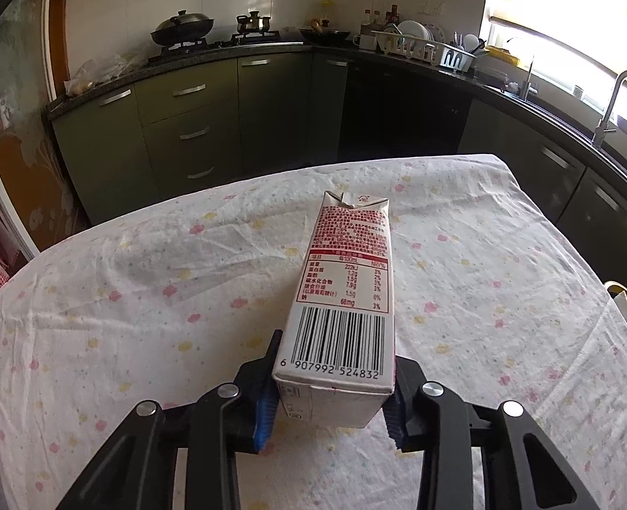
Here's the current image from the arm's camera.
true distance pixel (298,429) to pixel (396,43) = 56.3in
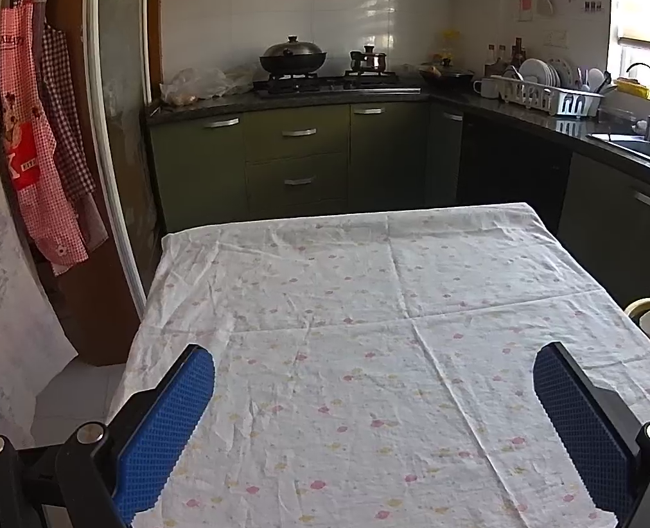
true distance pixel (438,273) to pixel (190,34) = 74.0in
